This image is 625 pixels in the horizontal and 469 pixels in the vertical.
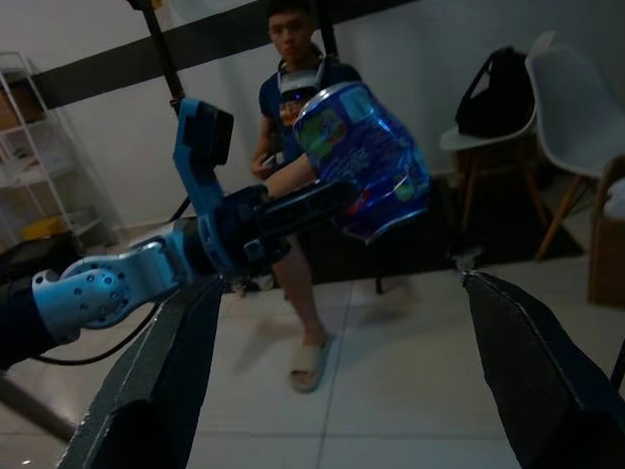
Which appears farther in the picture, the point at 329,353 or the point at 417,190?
the point at 329,353

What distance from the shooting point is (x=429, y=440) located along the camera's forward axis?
37.03 inches

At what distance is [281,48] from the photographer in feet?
4.37

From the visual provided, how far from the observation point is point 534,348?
7.7 cm

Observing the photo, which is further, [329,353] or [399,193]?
[329,353]

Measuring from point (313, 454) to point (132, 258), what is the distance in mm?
864

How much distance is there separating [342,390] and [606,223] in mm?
762

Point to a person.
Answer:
[288, 176]

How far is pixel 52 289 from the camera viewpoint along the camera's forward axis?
0.29m

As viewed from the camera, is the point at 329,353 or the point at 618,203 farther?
the point at 329,353

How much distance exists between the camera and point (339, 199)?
0.902 feet

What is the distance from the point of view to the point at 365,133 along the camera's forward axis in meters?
0.27

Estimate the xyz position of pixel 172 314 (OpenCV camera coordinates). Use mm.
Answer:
(-29, 16, 83)

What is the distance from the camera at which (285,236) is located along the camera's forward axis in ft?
0.96

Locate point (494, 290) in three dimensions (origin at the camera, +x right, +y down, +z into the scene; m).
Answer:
(0.043, 0.013, 0.095)

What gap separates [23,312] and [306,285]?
0.94 metres

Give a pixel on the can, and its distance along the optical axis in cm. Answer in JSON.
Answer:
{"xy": [365, 159], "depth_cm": 27.5}

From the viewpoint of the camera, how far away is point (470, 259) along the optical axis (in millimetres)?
1463

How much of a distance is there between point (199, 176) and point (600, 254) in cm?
66.0
